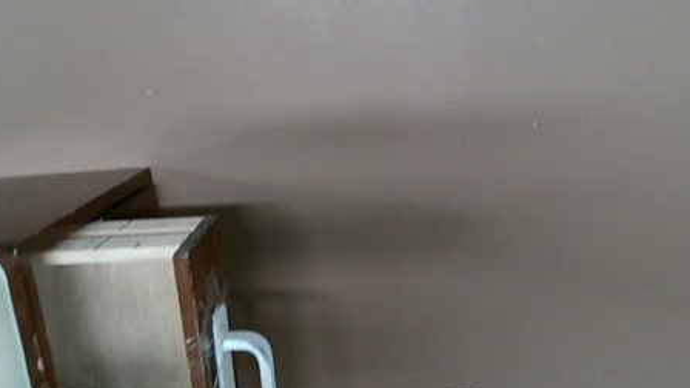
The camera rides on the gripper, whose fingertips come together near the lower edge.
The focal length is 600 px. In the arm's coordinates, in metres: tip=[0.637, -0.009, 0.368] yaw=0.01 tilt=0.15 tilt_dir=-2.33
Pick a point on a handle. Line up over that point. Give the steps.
Handle: at (228, 341)
Spot straight below the gripper: (342, 127)
Offset right in the picture ~ -0.069 m
Offset up in the picture ~ -0.120 m
Picture right, in the arm's axes = (cos(yaw), sin(yaw)) = (cos(0.01), sin(0.01)) = (1.000, 0.010)
Picture up, in the arm's axes = (-sin(yaw), cos(yaw)) = (-0.010, 1.000)
Move = offset right * picture right + offset up * picture up = -0.069 * (1.000, 0.010) + (-0.120) * (-0.010, 1.000) = (-0.068, -0.121) m
New position = tip + move = (0.637, -0.009) + (-0.068, -0.121) = (0.569, -0.130) m
Distance to move = sqrt((-0.068)**2 + (-0.121)**2) = 0.139 m
Lined up before the move (within 0.02 m)? 0.139 >= 0.02, so no
